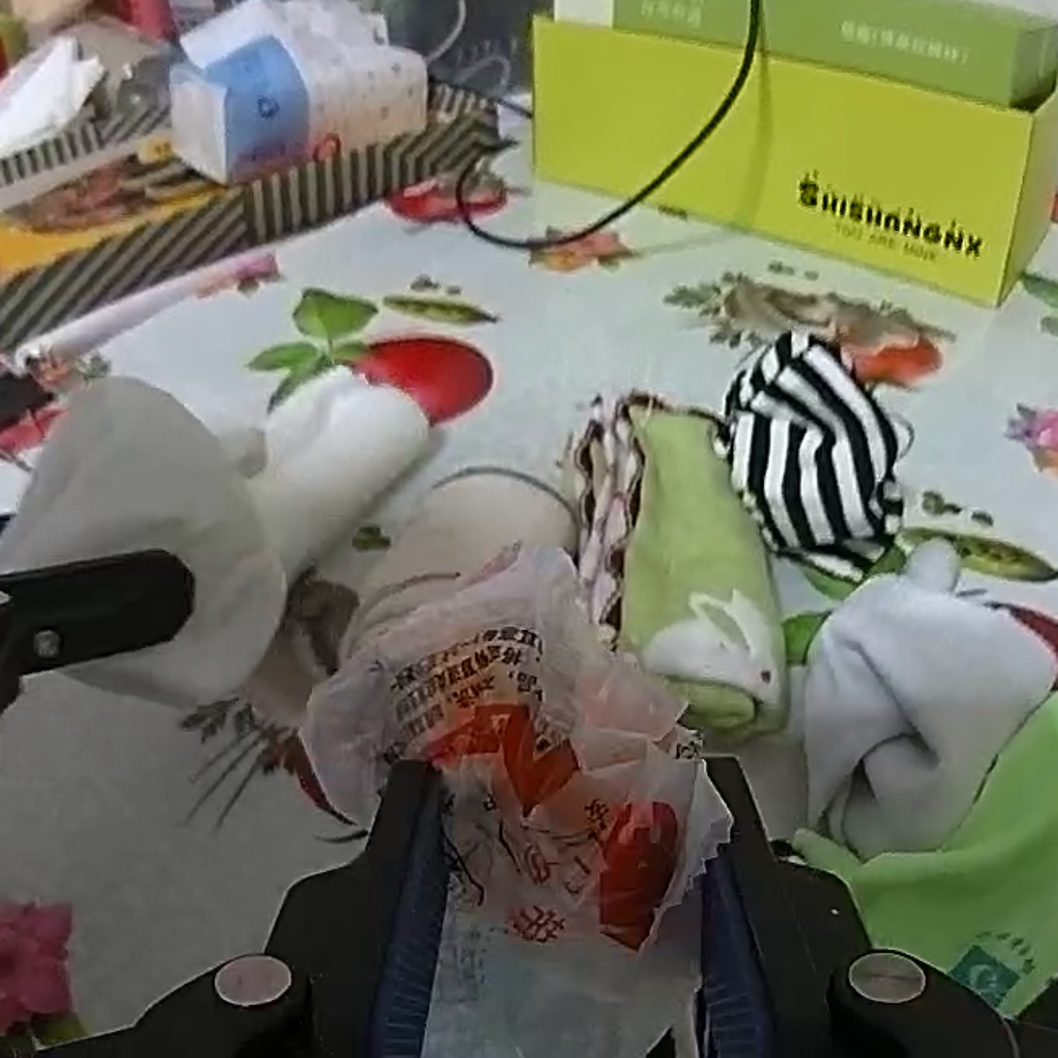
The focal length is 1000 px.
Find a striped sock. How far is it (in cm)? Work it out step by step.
Position in the image: (811, 454)
Endpoints: (750, 513), (881, 405)
Size in pixels = √((881 − 750)² + (513 − 405)²) = 170 px
Actual size ≈ 4.7 cm
Distance = focal length × actual size / size in pixels = 1000 × 4.7 / 170 = 27.6 cm
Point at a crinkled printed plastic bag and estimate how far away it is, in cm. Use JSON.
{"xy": [545, 729], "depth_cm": 12.2}
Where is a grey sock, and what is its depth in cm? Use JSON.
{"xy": [916, 680], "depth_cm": 19.3}
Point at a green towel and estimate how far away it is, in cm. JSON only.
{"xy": [698, 567], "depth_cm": 25.5}
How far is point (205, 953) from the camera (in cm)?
20.3
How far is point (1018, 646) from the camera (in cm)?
20.6
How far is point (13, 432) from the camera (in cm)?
36.6
